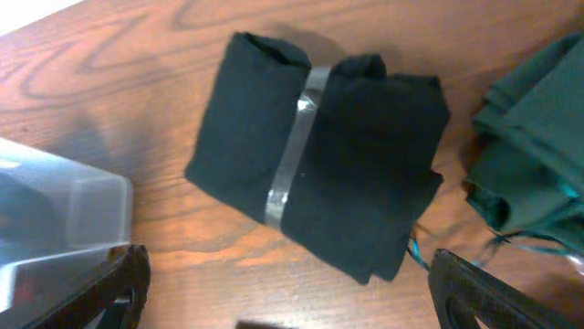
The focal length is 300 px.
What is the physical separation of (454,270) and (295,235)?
134 mm

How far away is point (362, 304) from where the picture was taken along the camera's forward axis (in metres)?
0.209

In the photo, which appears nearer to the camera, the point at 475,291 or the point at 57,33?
the point at 475,291

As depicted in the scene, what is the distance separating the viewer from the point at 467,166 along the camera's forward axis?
20.5cm

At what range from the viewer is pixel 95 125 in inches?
13.04

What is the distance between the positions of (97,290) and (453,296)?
0.306ft

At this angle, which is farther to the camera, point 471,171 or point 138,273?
point 471,171

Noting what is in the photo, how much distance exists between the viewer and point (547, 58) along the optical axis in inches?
7.10

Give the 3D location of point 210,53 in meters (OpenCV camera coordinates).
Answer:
(-0.080, -0.111, 0.298)

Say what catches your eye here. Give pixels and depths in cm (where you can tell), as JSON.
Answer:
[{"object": "dark green cloth", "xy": [528, 156], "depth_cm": 15.7}, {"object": "grey band", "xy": [298, 137]}]

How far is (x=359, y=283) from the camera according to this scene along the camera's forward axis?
0.698ft

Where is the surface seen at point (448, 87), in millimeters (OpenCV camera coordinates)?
(119, -57, 219)

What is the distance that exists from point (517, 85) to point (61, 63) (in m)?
0.478

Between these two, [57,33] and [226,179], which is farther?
[57,33]

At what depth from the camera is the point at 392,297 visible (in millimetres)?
204

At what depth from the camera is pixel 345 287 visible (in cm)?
21.5

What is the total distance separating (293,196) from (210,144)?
0.252 feet

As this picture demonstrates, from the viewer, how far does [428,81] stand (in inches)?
7.37
